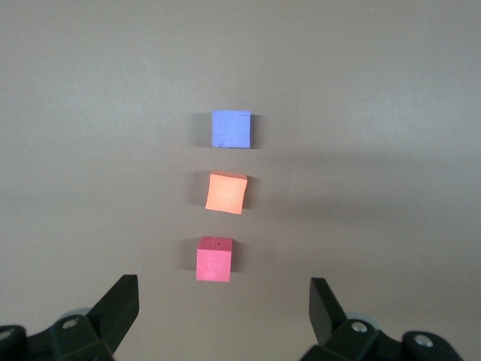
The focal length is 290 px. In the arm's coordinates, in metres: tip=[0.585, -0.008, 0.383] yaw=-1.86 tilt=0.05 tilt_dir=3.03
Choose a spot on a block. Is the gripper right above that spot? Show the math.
Block: pixel (228, 186)
Going straight down, the gripper lands at: (235, 193)
Error right in the image ≈ -0.011 m
Error up in the image ≈ 0.012 m
Image right, in the arm's axes = (cos(yaw), sin(yaw)) = (cos(-1.86), sin(-1.86)) = (-0.285, -0.958)
Image up, in the arm's axes = (-sin(yaw), cos(yaw)) = (0.958, -0.285)
Move = error right * image right + error up * image up = -0.011 * (-0.285, -0.958) + 0.012 * (0.958, -0.285) = (0.015, 0.007) m
Goal = tip + move = (0.585, -0.008) + (0.015, 0.007) = (0.600, -0.001) m
Length of the move = sqrt(0.015^2 + 0.007^2) = 0.017 m
Lined up (within 0.02 m)? 0.017 < 0.02, so yes
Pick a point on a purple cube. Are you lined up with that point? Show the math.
Purple cube: pixel (231, 124)
Going straight down, the gripper lands at: (235, 193)
Error right in the image ≈ -0.003 m
Error up in the image ≈ 0.114 m
Image right, in the arm's axes = (cos(yaw), sin(yaw)) = (cos(-1.86), sin(-1.86)) = (-0.285, -0.958)
Image up, in the arm's axes = (-sin(yaw), cos(yaw)) = (0.958, -0.285)
Move = error right * image right + error up * image up = -0.003 * (-0.285, -0.958) + 0.114 * (0.958, -0.285) = (0.110, -0.030) m
Goal = tip + move = (0.585, -0.008) + (0.110, -0.030) = (0.695, -0.038) m
Length of the move = sqrt(0.110^2 + (-0.030)^2) = 0.114 m
Lined up (within 0.02 m)? 0.114 >= 0.02, so no
